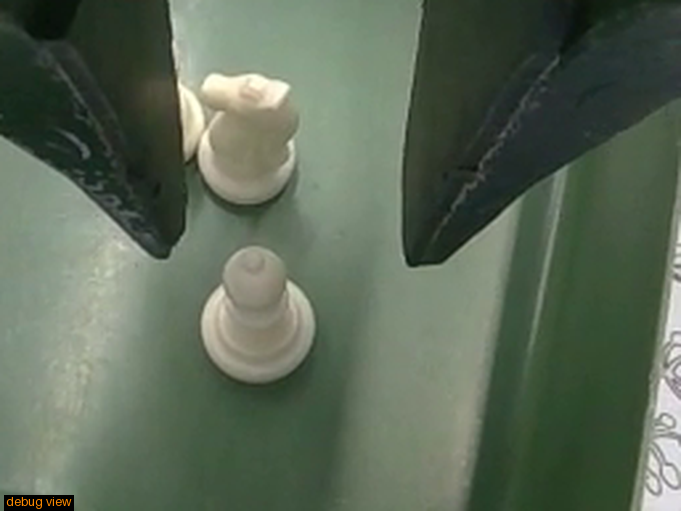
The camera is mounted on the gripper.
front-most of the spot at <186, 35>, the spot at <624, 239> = the spot at <624, 239>
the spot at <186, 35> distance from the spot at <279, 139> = 4.2 cm
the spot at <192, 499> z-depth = 17.5 cm
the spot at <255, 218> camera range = 19.4 cm
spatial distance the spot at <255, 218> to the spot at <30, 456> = 6.0 cm
